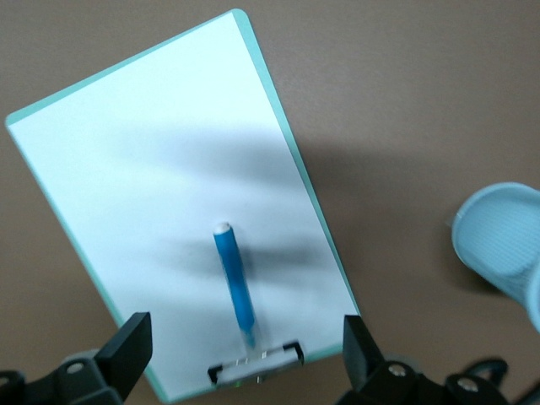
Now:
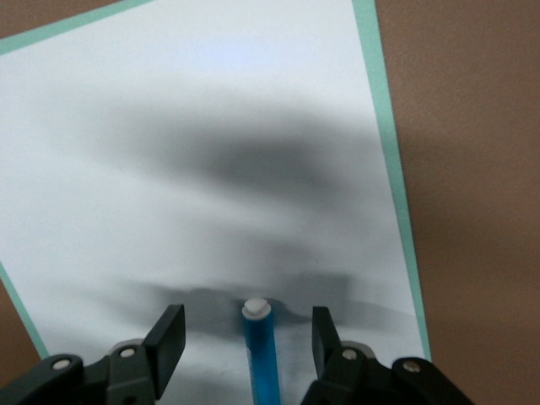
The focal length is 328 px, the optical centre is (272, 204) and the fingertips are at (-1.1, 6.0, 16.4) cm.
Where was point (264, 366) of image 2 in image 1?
[234, 273]
